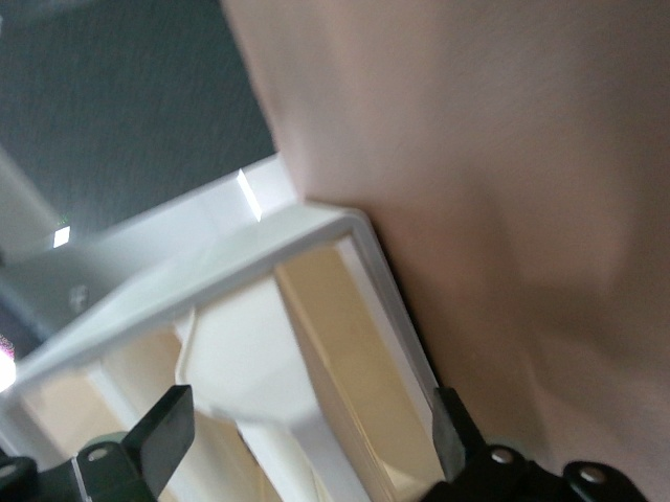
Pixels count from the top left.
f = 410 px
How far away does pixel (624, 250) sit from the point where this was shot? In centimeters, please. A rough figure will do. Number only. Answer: 9
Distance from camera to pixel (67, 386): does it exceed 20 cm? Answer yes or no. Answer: yes
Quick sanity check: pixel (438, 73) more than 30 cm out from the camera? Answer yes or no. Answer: no
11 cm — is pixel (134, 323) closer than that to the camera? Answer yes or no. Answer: no
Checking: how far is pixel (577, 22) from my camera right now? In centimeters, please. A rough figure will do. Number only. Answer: 8
